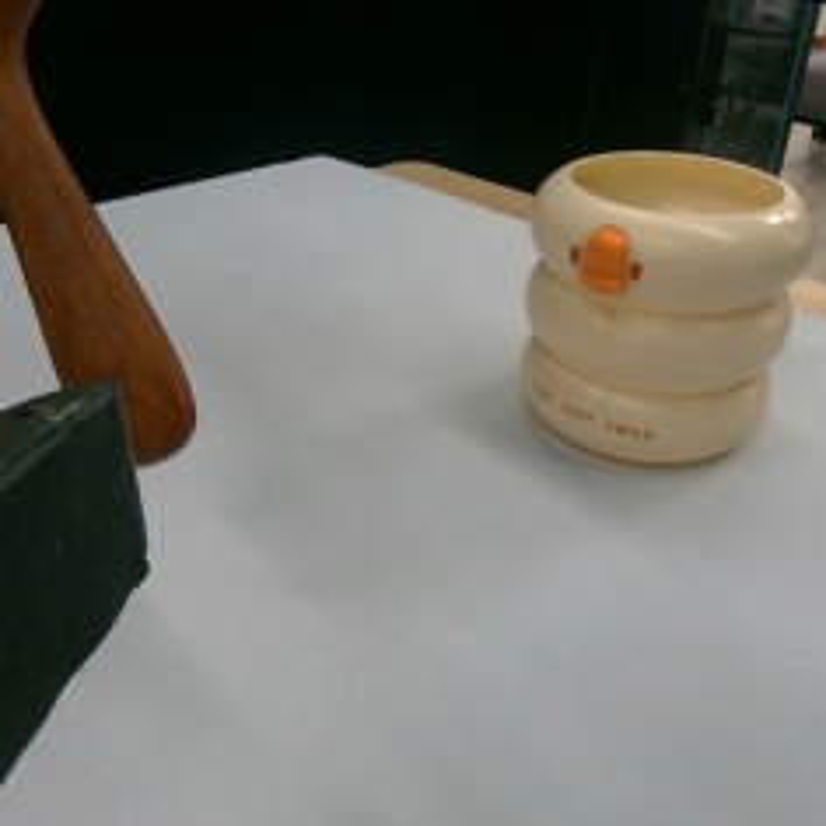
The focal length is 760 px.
Query: I'm curious how wide the cup is. Give it in centimetres. Reply in plain English.
Result: The cup measures 9.7 centimetres across.
